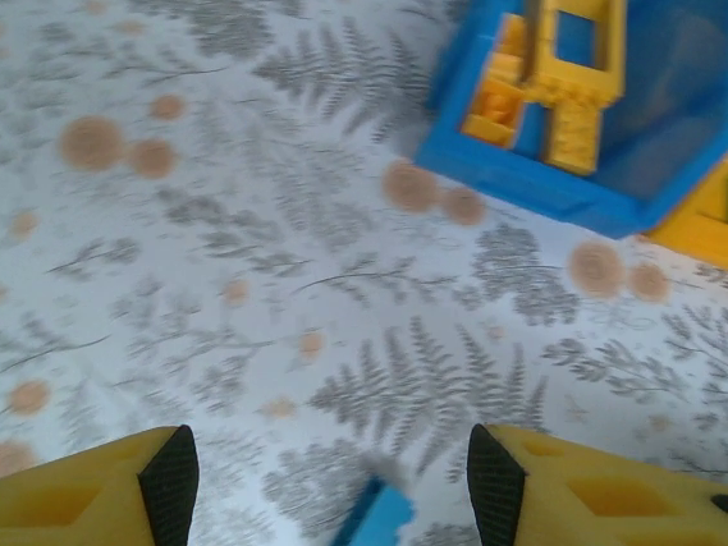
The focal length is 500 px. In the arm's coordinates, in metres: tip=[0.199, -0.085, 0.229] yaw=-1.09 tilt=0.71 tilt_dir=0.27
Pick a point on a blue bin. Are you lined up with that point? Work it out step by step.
Blue bin: at (664, 138)
Spot straight below the gripper: (269, 407)
Gap right in the image: about 0.238 m
Gap up in the image: about 0.158 m
Image right, in the arm's axes = (cos(yaw), sin(yaw)) = (cos(-1.09), sin(-1.09)) = (0.462, -0.887)
Image up, in the arm's axes = (-sin(yaw), cos(yaw)) = (0.887, 0.462)
Move = gap right * image right + gap up * image up = 0.238 * (0.462, -0.887) + 0.158 * (0.887, 0.462) = (0.250, -0.138) m
Goal = tip + move = (0.199, -0.085) + (0.250, -0.138) = (0.449, -0.223) m
Distance to move = sqrt(0.250^2 + (-0.138)^2) = 0.286 m
Lined up (within 0.02 m)? 0.286 >= 0.02, so no
